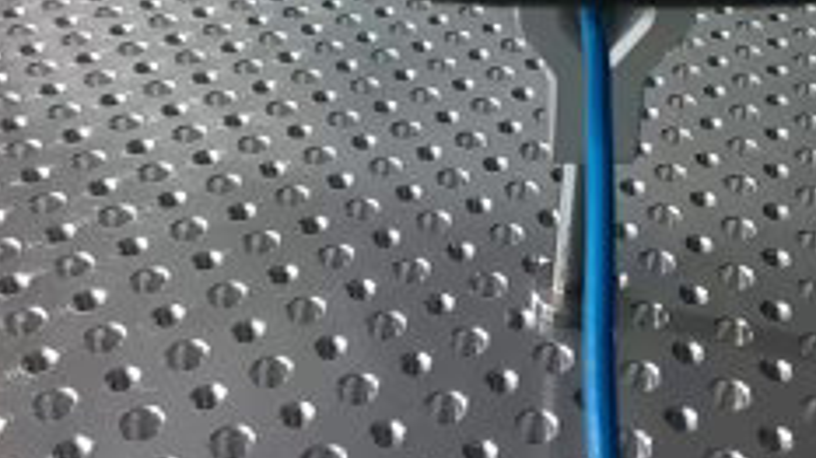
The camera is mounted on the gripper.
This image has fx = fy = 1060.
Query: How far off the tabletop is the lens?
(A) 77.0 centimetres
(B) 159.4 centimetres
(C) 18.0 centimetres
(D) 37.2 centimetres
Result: C
